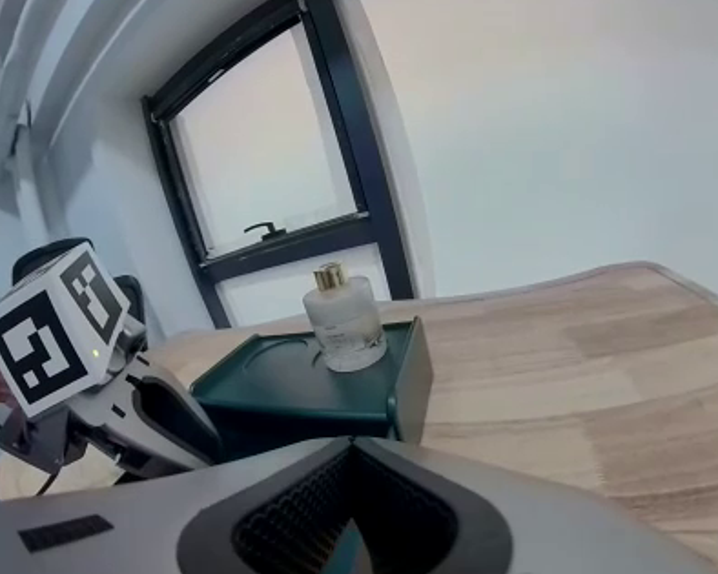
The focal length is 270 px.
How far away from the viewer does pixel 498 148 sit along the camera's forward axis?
0.705 metres

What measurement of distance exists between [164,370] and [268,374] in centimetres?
10.9

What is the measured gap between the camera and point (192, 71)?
0.838 meters

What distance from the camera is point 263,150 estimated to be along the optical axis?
3.013 ft

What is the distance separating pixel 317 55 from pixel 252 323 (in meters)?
1.058

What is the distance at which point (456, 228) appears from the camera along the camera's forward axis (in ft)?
2.700

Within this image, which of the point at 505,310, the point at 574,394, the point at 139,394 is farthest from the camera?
the point at 505,310

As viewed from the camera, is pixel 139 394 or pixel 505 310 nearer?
pixel 139 394

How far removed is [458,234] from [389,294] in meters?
0.303

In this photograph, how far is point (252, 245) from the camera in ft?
3.441

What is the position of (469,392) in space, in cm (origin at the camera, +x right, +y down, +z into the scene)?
(11.7, 11.1, 26.8)

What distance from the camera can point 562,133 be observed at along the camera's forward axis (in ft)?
2.058

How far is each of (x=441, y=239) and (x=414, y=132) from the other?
1.120 ft

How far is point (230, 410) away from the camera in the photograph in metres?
0.233

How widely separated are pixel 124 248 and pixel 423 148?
1140mm

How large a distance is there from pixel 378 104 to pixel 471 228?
0.471m

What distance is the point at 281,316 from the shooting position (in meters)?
1.122

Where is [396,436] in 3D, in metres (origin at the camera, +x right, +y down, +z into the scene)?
(0.026, 0.105, 0.177)

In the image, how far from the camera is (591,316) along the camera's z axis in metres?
0.317

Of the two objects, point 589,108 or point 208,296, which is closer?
point 589,108

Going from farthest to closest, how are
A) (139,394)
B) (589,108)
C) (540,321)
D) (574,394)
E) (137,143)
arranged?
1. (137,143)
2. (589,108)
3. (540,321)
4. (574,394)
5. (139,394)

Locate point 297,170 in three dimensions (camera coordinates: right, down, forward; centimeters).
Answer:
(-21.2, -40.7, 91.2)

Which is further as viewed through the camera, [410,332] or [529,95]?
[529,95]
